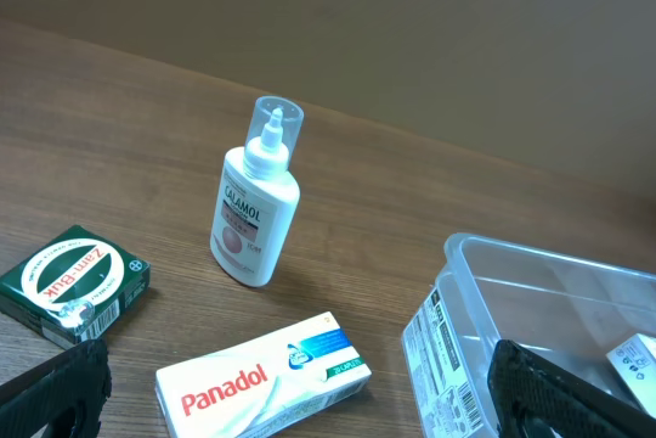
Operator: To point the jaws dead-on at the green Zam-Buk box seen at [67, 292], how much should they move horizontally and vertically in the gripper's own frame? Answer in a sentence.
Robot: You'd move 0.139 m to the left and 0.068 m down.
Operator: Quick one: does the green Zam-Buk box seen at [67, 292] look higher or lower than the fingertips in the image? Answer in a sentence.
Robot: In the image, the green Zam-Buk box seen at [67, 292] appears higher than the fingertips.
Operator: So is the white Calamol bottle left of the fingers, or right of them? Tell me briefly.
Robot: Left for the white Calamol bottle.
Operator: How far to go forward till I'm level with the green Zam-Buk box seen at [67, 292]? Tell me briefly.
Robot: About 0.117 m along the axis.
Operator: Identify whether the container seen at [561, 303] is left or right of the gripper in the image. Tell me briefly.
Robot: My answer: right.
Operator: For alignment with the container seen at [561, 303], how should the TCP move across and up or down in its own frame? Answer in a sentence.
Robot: Aligning the claw with the container seen at [561, 303] in the gripper frame takes 0.185 m to the right and 0.105 m down.
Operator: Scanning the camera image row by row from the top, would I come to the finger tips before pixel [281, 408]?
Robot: Yes.
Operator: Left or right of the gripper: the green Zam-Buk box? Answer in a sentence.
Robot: I'd say left.
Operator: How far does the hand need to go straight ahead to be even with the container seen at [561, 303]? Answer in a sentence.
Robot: I'd say 0.155 m.
